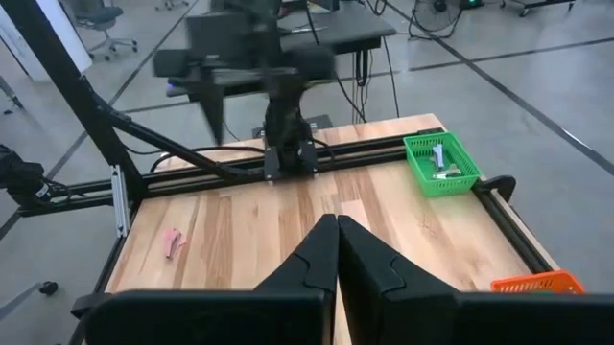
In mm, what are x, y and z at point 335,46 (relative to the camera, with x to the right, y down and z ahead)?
(91, -419, 1021)

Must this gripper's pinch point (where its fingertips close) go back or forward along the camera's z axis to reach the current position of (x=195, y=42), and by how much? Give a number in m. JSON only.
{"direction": "forward", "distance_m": 0.173}

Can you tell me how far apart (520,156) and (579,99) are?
96.8 cm

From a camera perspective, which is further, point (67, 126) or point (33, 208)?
point (67, 126)

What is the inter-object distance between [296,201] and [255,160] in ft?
0.572

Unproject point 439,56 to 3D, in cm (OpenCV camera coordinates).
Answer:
(138.6, -123.5, 324.2)

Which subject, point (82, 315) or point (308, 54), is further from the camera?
point (82, 315)

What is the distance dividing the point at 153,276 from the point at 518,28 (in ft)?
14.552

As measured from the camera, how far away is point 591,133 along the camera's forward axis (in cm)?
204.0

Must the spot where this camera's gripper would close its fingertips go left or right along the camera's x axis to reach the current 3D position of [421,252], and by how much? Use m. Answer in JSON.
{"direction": "right", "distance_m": 0.189}

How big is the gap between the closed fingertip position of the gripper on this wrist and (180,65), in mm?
279

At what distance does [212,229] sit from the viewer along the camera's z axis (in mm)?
636

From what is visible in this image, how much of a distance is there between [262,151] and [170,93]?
447mm

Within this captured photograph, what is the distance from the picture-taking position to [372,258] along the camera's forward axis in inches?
2.86

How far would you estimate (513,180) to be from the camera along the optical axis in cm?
60.5

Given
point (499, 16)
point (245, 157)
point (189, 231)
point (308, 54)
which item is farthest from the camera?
point (499, 16)

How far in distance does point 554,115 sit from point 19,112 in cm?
497.6

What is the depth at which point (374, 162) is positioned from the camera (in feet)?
2.409

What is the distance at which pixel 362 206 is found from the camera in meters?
0.640

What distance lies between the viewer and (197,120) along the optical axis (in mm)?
2732

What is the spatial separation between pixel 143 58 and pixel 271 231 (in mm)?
4465

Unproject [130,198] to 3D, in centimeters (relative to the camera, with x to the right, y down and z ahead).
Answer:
(-40.9, 5.8, 71.7)

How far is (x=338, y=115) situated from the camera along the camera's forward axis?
96.12 inches

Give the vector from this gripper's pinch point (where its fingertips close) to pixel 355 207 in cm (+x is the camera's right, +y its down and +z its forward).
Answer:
(8.8, 5.0, 53.0)

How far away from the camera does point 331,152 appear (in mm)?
757

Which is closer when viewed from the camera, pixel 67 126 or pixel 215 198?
pixel 215 198

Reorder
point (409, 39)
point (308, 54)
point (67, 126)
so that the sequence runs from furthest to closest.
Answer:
point (409, 39) → point (67, 126) → point (308, 54)
